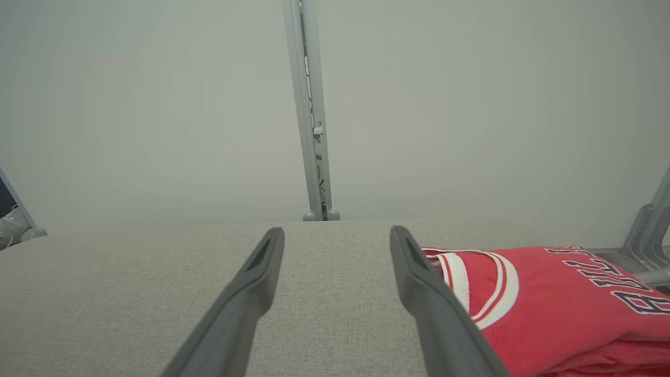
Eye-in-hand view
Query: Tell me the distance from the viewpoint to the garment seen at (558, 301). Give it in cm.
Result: 21.5
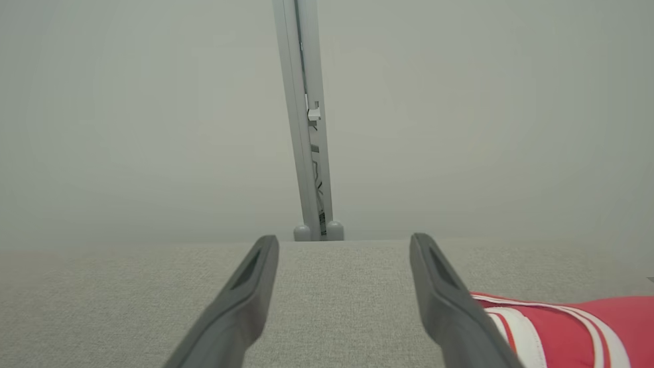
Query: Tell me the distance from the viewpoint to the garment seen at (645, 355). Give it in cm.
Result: 16.7
